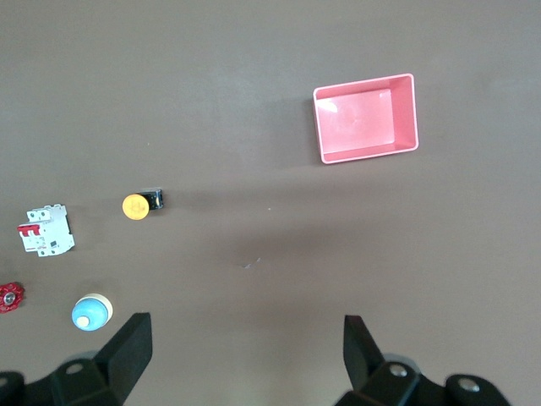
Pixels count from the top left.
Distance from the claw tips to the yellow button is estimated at 37.2 cm.
